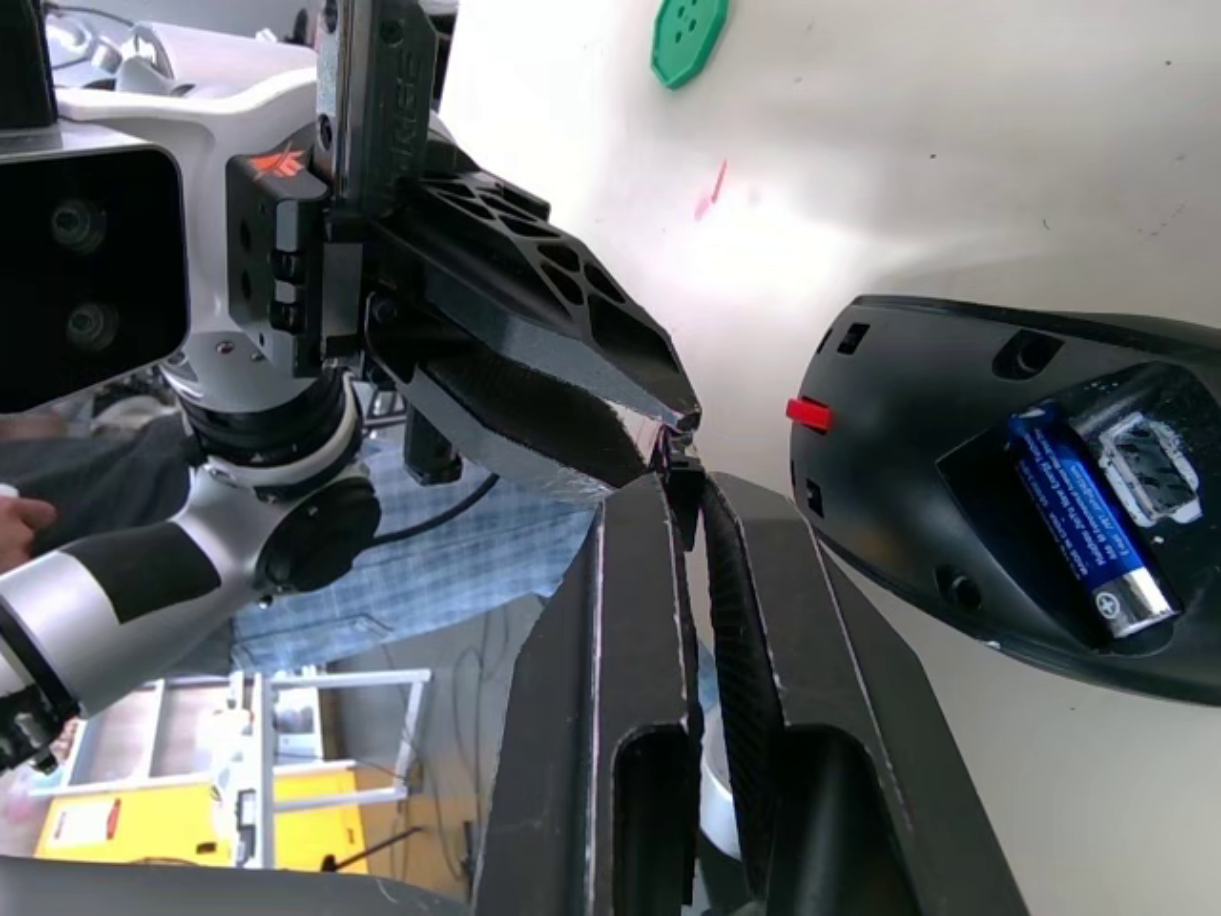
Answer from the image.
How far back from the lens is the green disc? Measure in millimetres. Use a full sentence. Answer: The distance between the camera and the green disc comes out to 270 mm.
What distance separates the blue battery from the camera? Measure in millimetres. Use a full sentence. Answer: From the look of it, the blue battery is 115 mm from the camera.
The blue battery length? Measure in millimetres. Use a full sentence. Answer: The object referred to as the blue battery is roughly 36 mm long.
